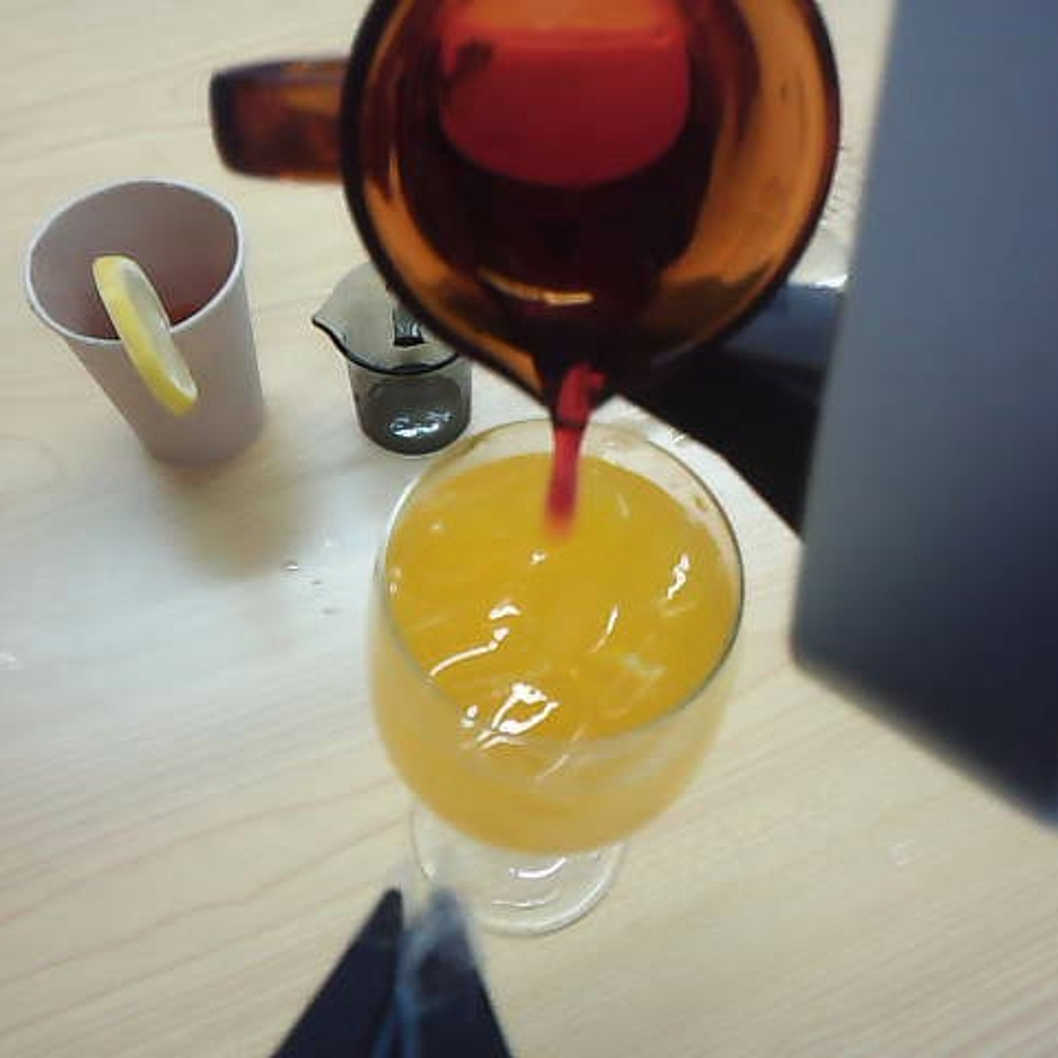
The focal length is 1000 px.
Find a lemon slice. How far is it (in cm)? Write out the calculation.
Pixel: (126, 292)
Edge pixels: (110, 257), (184, 414)
Span in pixels = √((184 - 110)² + (414 - 257)²) = 174 px
True span ≈ 5.2 cm
Depth = focal length · true span / span in pixels = 1000 · 5.2 / 174 = 29.9 cm
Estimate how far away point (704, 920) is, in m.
0.335
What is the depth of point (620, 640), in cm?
16.7
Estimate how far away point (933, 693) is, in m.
0.069
